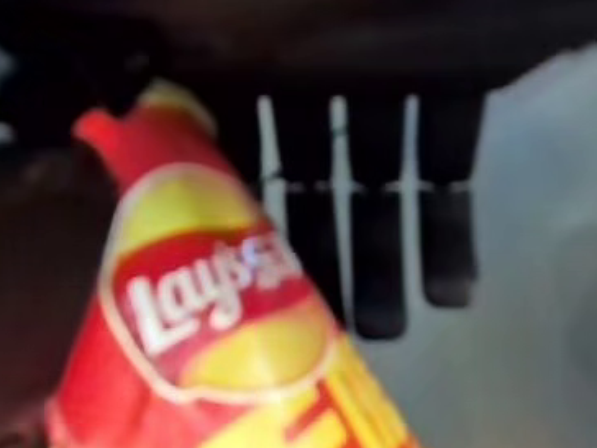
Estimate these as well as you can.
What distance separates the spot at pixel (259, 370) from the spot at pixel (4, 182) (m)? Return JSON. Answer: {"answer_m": 0.043}
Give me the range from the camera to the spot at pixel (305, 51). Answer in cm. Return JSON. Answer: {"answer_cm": 6.7}
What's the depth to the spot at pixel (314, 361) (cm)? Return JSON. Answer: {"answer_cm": 8.2}
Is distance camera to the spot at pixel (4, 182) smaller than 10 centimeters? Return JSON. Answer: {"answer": true}
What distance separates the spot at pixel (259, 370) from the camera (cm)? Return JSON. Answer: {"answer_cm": 7.6}
